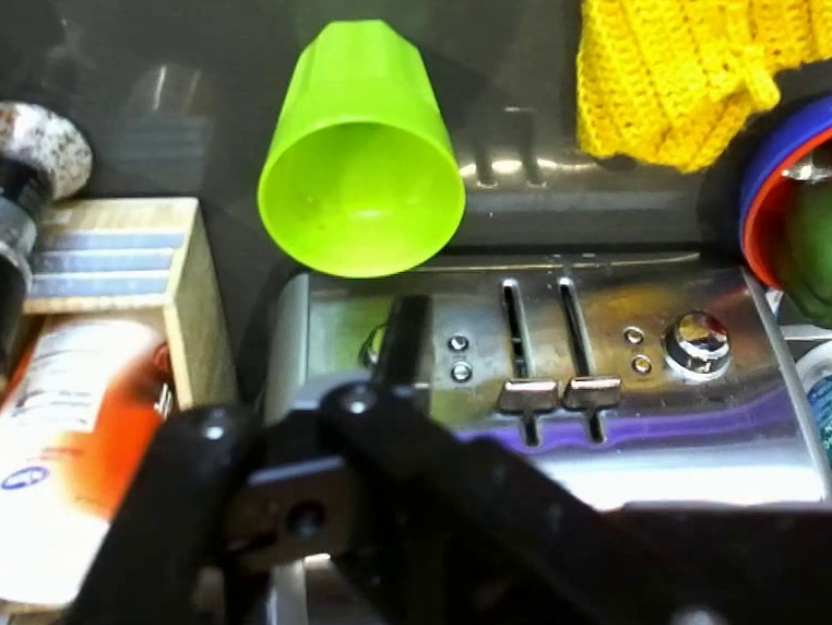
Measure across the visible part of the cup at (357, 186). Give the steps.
Real span ≈ 11.9 cm
Edge pixels: (314, 40), (384, 274)
Span in the image = √((384 − 314)² + (274 − 40)²) = 244 px
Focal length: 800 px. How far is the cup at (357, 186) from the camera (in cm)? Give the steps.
Depth = focal length × real span / span in the image = 800 × 11.9 / 244 = 39.0 cm
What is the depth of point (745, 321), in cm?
47.0
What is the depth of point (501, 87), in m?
0.436
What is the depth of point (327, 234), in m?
0.373
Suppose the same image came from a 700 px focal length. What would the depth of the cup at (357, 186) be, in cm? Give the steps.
Depth = focal length × real span / span in the image = 700 × 11.9 / 244 = 34.1 cm
